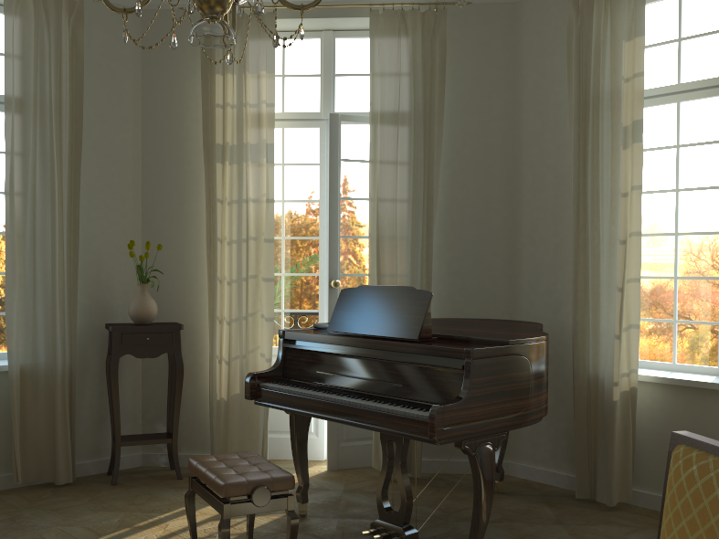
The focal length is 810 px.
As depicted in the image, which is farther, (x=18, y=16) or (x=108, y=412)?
(x=108, y=412)

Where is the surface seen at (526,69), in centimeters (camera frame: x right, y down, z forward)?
(121, -145, 598)

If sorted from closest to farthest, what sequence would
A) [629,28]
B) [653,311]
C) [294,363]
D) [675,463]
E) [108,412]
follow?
[675,463] < [294,363] < [629,28] < [653,311] < [108,412]

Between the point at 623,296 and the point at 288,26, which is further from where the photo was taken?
the point at 288,26

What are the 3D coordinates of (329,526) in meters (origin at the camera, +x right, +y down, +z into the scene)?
(-0.18, 1.52, 4.76)

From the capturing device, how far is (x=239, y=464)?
3.96 metres

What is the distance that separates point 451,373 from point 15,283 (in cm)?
310

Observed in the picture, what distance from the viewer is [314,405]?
435 centimetres

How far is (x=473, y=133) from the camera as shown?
606 centimetres

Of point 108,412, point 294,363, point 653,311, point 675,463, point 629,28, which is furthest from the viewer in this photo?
point 108,412

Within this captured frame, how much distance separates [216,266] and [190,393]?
1.01 m

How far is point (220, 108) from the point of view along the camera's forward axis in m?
5.94

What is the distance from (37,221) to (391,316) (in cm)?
265

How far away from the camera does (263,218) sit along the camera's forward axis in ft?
19.8

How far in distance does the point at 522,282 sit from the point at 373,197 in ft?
4.12

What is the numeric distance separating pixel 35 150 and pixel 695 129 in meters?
4.38

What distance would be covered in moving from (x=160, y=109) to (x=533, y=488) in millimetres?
3908

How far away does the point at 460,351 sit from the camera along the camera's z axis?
388 cm

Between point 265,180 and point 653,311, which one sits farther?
point 265,180

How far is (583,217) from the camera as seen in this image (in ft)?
17.8

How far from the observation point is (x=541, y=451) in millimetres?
5859

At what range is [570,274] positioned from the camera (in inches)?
224

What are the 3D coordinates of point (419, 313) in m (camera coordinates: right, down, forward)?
(0.31, 0.23, 4.23)
